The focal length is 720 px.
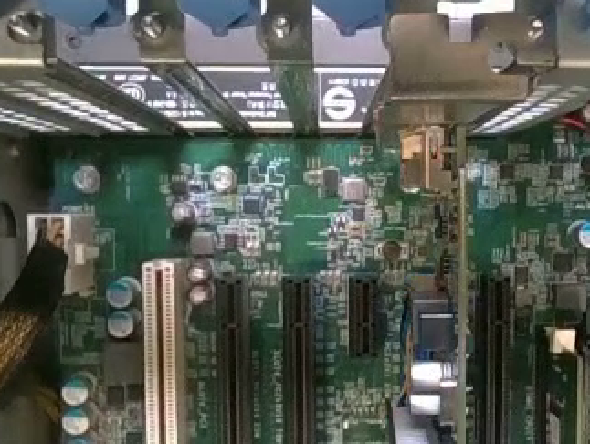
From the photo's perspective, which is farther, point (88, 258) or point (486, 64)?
point (88, 258)

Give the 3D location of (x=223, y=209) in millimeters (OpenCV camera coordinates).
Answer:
(-22, -4, 229)

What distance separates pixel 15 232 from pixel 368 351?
11.1 centimetres

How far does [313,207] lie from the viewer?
0.23 m

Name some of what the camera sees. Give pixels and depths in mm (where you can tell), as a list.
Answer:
- green motherboard [318,200]: 227 mm
- gpu [457,338]

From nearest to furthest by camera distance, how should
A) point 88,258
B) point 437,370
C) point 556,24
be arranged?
point 556,24, point 437,370, point 88,258

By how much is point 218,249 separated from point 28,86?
9.9 centimetres

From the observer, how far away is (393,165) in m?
0.23

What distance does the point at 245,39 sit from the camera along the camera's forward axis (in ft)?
0.39

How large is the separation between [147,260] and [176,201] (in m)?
0.02

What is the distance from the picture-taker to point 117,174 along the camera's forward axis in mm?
231

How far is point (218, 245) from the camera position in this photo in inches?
9.00

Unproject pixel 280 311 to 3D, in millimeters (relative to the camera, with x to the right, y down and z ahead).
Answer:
(-4, 28, 228)

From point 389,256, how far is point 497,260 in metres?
0.04

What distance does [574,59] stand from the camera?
11.5cm

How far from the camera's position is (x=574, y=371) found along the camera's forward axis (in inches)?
8.64

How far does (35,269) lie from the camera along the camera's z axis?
179 millimetres

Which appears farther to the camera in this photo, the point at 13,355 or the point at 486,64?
the point at 13,355
